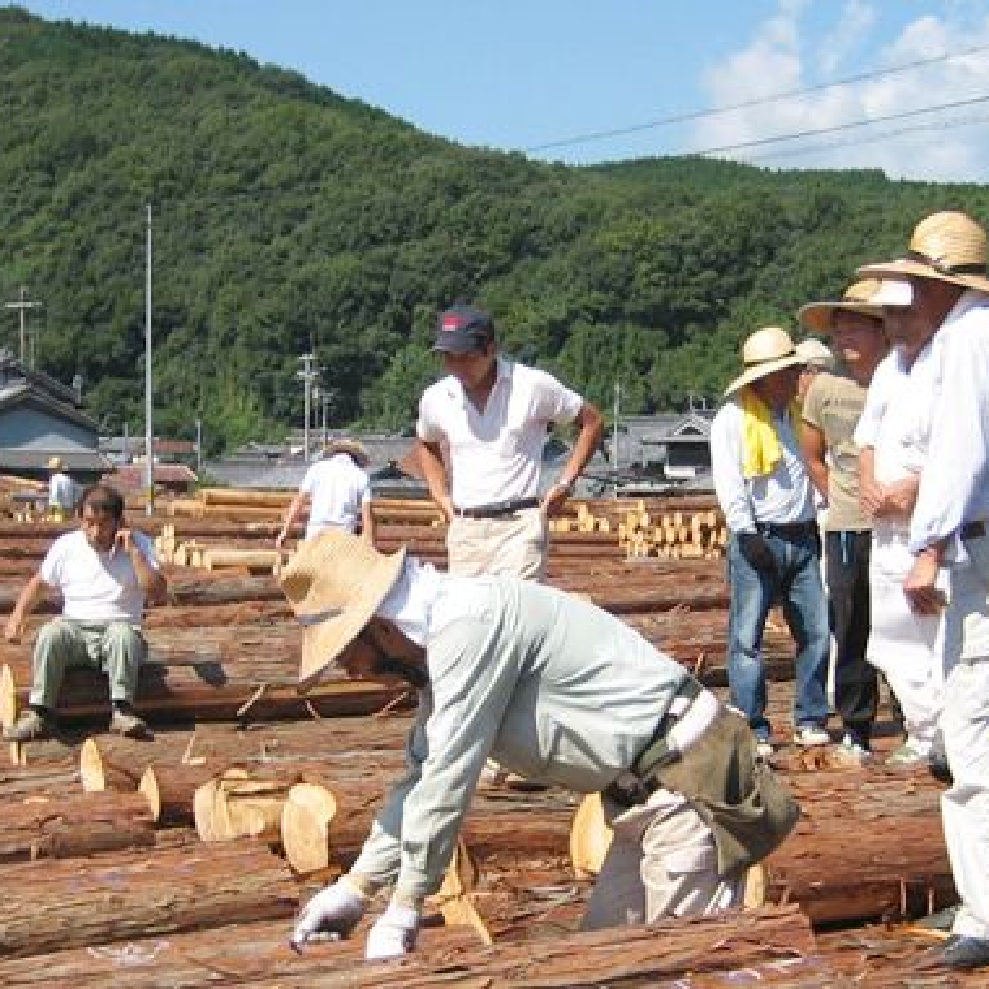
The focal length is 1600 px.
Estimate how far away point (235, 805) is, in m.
5.215
